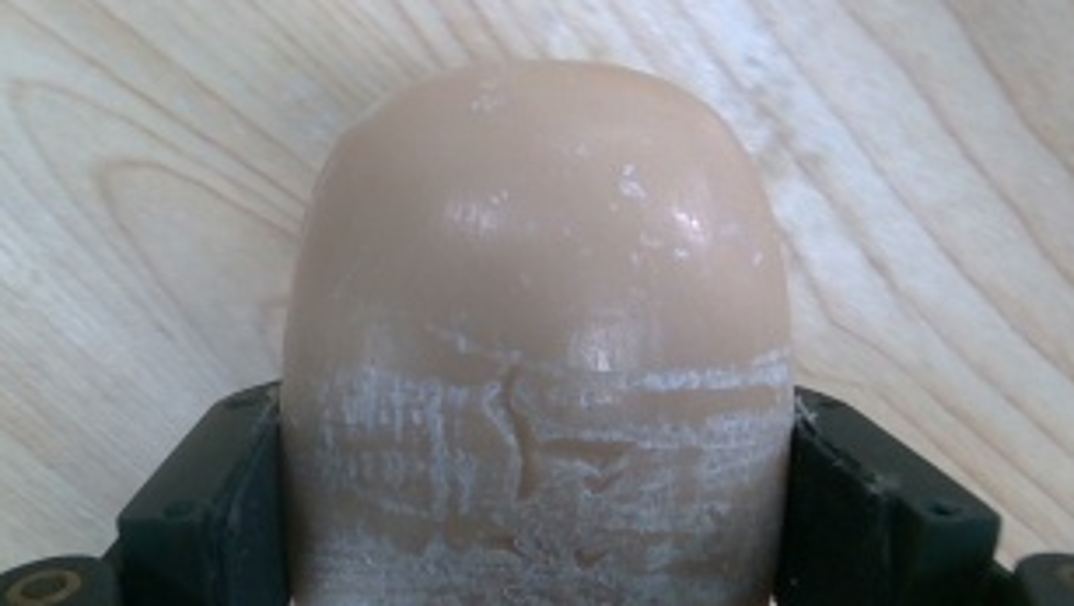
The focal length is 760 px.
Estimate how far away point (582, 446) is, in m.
0.065
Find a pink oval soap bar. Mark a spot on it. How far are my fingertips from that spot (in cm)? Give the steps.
Where the fingertips would meet: at (541, 457), depth ≈ 11.2 cm
Pink oval soap bar: at (537, 373), depth ≈ 6.4 cm
Forward = object depth - fingertip depth = 6.4 - 11.2 = -4.8 cm
Right of the fingertips ≈ -0.4 cm
Down from the fingertips ≈ -1.0 cm
Total distance = sqrt(forward^2 + right^2 + down^2) = sqrt((-4.8)^2 + (-0.4)^2 + (-1.0)^2) = 4.9 cm
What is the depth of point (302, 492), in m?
0.076
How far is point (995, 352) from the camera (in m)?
0.127
